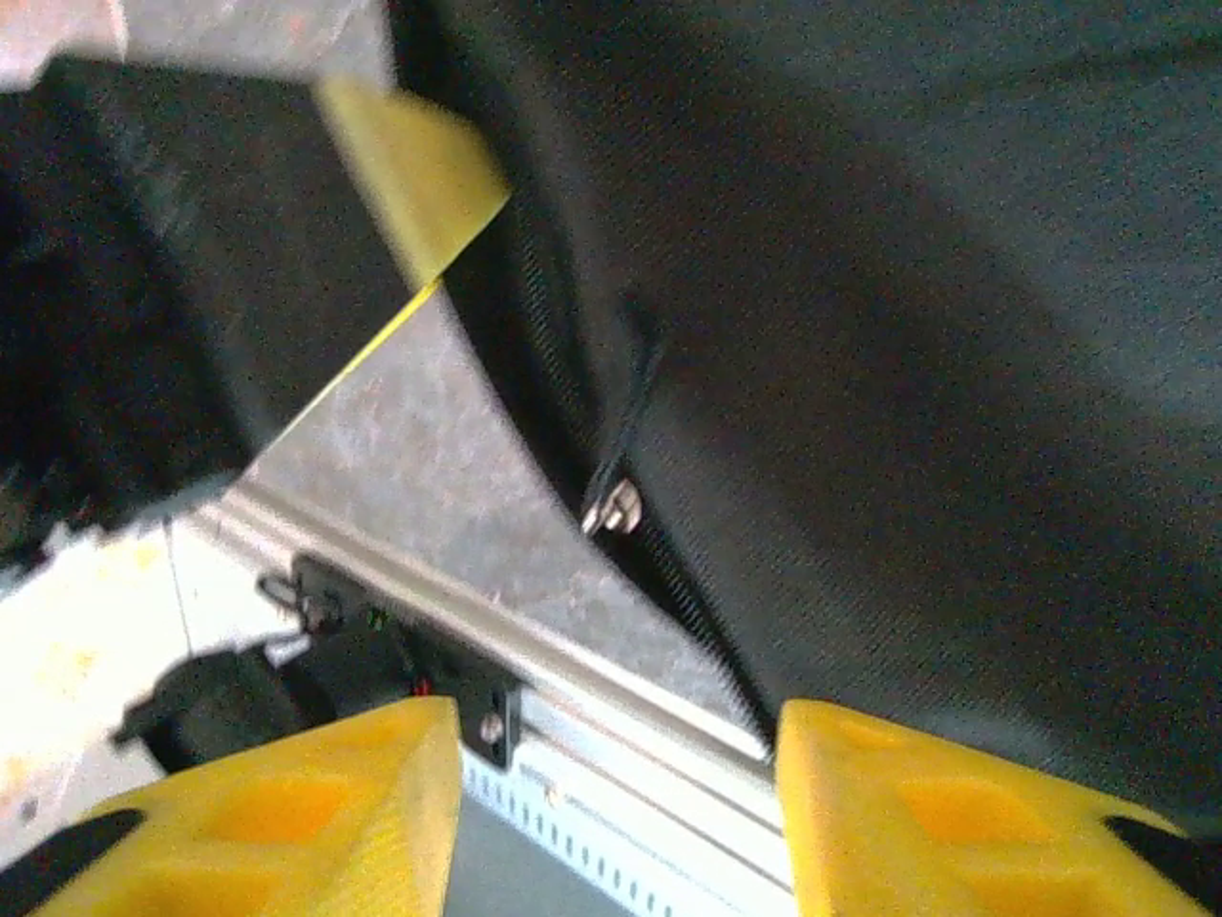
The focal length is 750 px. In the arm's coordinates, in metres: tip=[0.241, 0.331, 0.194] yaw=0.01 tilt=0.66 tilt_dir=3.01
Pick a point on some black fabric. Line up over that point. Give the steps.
Black fabric: pixel (846, 314)
Spot straight below the gripper: (979, 402)
Gap right in the picture ≈ -0.007 m
Gap up in the picture ≈ 0.039 m
Picture right, in the arm's axes = (cos(yaw), sin(yaw)) = (cos(0.01), sin(0.01)) = (1.000, 0.010)
Picture up, in the arm's axes = (-sin(yaw), cos(yaw)) = (-0.010, 1.000)
Move = gap right × picture right + gap up × picture up = -0.007 × (1.000, 0.010) + 0.039 × (-0.010, 1.000) = (-0.007, 0.039) m
Target = tip + move = (0.241, 0.331) + (-0.007, 0.039) = (0.234, 0.370) m
Distance to move = √((-0.007)² + 0.039²) = 0.040 m
Already lined up (within 0.02 m)? 0.040 ≥ 0.02, so no
